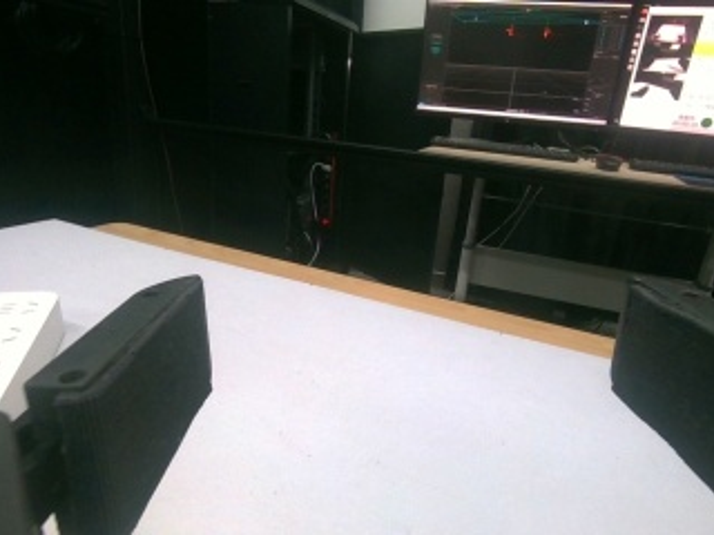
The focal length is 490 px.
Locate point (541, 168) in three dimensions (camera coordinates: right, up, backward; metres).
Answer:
(0.436, 0.235, -1.146)

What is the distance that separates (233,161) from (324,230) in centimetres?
71.5

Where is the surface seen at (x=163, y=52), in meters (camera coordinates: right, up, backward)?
(-0.592, 0.661, -1.478)

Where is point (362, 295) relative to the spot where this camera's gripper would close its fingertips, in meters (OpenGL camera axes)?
(-0.002, -0.026, -0.446)

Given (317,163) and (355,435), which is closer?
(355,435)

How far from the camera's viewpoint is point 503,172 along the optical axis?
46.01 inches

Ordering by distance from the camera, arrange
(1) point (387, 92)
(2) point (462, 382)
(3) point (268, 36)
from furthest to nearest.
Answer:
1. (1) point (387, 92)
2. (3) point (268, 36)
3. (2) point (462, 382)

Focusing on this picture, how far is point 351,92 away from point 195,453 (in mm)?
2226

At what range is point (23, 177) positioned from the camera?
1.17 meters

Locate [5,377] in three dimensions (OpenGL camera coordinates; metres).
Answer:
(-0.194, -0.061, -0.265)

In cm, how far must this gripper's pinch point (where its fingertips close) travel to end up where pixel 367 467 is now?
18.7

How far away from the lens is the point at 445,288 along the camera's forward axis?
2.10 m

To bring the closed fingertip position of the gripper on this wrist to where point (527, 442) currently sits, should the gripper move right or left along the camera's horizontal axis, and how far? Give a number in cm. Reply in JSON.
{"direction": "right", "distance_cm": 9.8}

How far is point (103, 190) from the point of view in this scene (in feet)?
4.61

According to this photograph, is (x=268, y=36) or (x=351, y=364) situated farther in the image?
(x=268, y=36)

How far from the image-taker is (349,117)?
2327 millimetres

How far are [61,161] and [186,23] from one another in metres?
0.56

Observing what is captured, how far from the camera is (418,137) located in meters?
2.14

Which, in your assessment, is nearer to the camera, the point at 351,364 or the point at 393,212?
the point at 351,364

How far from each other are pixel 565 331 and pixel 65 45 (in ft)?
4.42

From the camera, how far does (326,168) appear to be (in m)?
2.31

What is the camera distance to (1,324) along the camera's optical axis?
0.32 metres

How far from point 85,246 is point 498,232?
1818 millimetres

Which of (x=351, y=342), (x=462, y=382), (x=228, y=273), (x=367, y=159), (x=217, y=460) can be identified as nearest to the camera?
(x=217, y=460)

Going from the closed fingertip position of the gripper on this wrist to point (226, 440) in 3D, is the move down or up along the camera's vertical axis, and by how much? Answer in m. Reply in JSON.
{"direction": "down", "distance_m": 0.093}

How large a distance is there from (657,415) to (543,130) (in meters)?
1.84

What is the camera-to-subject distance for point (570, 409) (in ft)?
1.12
